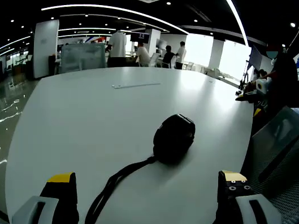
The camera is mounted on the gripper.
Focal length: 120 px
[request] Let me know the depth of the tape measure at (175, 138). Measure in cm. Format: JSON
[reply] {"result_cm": 19.8}
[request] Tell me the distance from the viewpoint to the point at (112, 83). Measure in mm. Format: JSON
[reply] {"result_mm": 633}
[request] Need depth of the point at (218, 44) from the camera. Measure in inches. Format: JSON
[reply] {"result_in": 175.4}
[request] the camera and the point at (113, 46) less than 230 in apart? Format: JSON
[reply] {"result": true}
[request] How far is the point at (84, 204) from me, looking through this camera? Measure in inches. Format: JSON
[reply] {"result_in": 4.7}
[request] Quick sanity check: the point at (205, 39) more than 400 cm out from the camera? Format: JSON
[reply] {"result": true}
